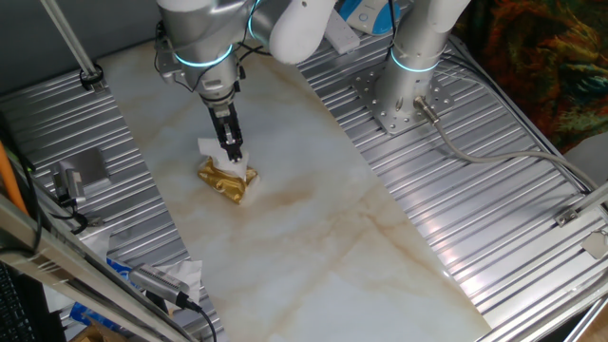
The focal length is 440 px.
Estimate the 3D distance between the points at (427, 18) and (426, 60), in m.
0.135
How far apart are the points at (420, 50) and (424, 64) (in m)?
0.050
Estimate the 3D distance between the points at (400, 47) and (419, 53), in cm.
4.8
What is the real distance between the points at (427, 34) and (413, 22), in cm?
4.2
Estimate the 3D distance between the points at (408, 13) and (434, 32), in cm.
7.1
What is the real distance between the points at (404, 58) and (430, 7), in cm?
17.6
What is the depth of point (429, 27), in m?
0.959
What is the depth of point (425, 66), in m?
1.078
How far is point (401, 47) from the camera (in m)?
1.049
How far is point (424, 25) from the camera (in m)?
0.961
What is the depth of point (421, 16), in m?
0.948
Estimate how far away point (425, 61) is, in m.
1.058
